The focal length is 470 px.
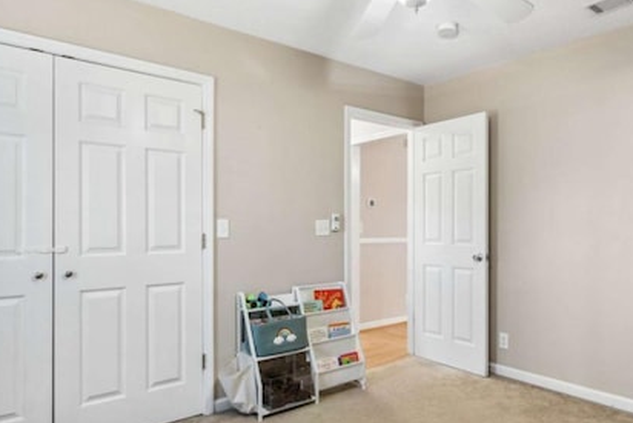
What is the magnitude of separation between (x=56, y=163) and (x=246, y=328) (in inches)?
53.7

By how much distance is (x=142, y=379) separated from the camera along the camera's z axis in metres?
2.78

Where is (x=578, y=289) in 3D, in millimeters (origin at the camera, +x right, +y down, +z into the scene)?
(1757, 526, 2983)

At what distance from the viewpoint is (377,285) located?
5328 millimetres

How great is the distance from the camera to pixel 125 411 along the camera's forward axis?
2.72m

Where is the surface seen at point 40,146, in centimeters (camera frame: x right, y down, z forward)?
(-134, -32, 252)

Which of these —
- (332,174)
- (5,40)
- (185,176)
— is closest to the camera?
(5,40)

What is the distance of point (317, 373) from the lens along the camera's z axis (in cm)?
313

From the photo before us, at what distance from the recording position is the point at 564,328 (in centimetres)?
305

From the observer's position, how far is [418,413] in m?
2.82

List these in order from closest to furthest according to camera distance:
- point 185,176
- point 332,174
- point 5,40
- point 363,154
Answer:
point 5,40
point 185,176
point 332,174
point 363,154

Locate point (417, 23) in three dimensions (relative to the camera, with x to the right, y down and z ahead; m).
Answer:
(0.63, -1.15, 2.87)

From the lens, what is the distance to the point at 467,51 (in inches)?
129

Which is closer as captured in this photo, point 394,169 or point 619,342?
point 619,342

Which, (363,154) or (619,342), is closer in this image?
(619,342)

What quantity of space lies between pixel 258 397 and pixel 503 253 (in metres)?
2.01

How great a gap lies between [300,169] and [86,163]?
4.32 ft

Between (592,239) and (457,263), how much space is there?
40.8 inches

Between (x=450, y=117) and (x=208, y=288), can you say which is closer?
(x=208, y=288)

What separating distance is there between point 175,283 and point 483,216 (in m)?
2.18

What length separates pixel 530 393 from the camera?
3.06 meters

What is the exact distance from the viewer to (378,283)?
17.5 feet

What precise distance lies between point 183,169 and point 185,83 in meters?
0.52
